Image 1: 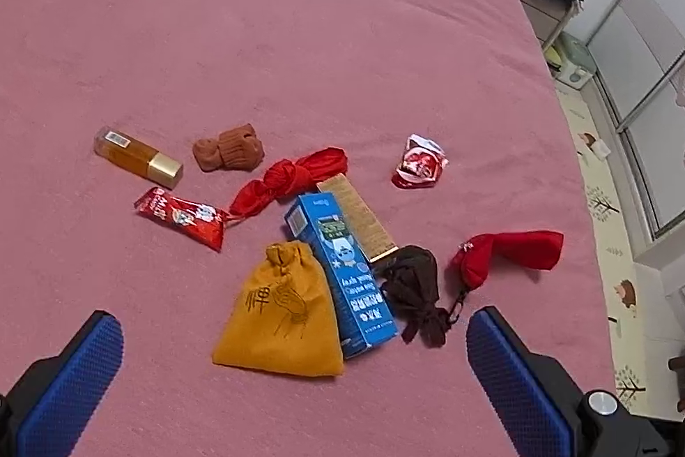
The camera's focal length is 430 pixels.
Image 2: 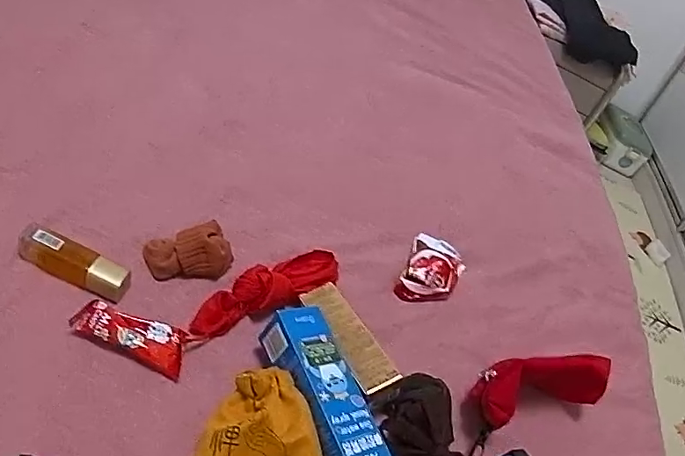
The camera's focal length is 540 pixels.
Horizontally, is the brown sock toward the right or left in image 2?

Left

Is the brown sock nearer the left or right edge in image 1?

Left

